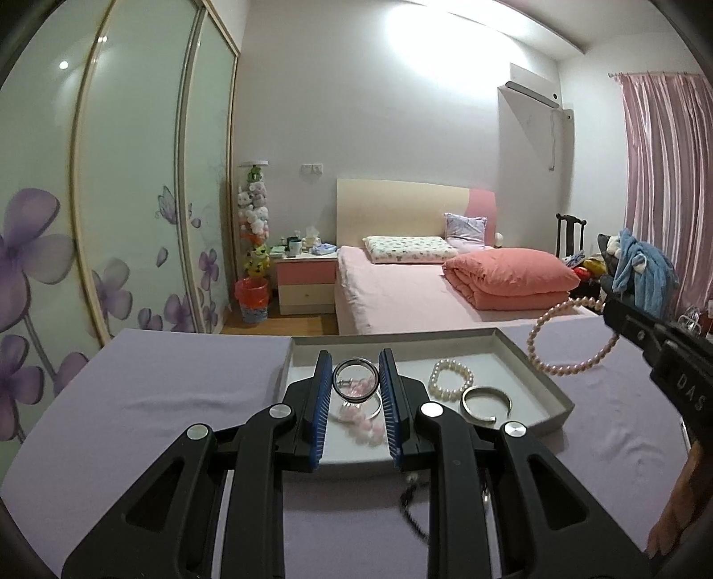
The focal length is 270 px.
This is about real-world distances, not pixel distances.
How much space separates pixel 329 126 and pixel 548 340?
215.4 centimetres

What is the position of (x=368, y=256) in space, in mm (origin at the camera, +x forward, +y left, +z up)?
(1995, -92, 234)

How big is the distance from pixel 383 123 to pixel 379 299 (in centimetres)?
156.7

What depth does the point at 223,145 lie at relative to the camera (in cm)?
172.2

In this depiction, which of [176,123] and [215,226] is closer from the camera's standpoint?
[176,123]

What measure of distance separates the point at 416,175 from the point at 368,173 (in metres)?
0.416

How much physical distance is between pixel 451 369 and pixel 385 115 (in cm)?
222.9

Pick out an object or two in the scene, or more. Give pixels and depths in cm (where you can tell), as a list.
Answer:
- bed (400,298): 136.1 cm
- long pearl necklace (569,340)
- purple cloth (155,392): 27.3 cm
- white pearl bracelet (450,379)
- silver cuff bangle (485,402)
- pink bead bracelet (362,425)

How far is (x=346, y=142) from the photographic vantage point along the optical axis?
2001mm

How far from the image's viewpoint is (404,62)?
5.813 ft

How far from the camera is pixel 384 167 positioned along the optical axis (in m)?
2.110

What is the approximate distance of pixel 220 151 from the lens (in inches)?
66.47

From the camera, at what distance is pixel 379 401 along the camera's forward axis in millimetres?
304

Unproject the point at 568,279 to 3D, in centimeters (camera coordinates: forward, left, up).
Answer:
(116.4, -115.9, 5.4)

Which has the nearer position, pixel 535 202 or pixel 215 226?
pixel 215 226

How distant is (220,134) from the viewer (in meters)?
1.637

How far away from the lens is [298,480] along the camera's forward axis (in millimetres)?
197
